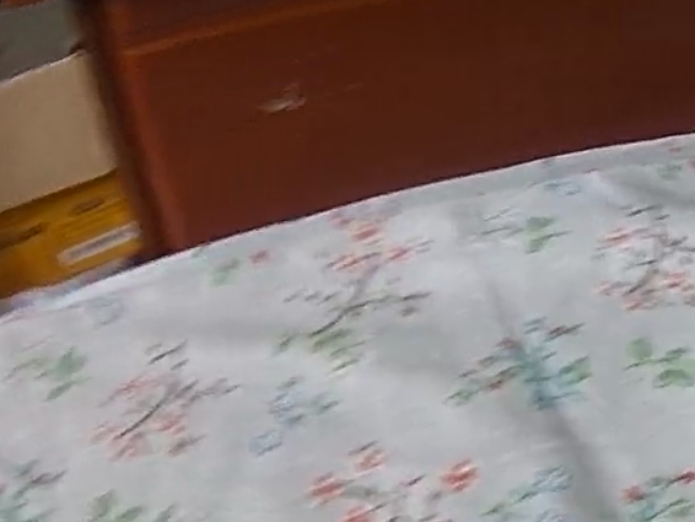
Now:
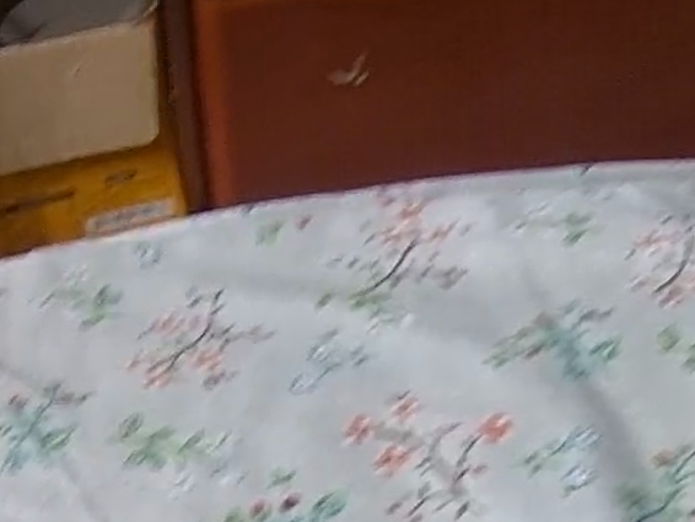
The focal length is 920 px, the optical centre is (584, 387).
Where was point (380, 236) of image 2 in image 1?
[338, 263]
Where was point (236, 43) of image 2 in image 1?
[161, 89]
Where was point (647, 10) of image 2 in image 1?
out of view
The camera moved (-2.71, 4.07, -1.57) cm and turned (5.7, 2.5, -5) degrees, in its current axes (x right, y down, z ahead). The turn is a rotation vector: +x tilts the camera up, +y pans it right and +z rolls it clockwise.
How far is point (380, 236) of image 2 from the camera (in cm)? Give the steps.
Same point in image 1: (338, 263)
Lens distortion: too large to triangulate
Depth by eye: about 38.4 cm
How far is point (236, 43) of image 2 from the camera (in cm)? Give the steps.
Same point in image 1: (161, 89)
Lens distortion: too large to triangulate
Depth by eye: about 33.1 cm
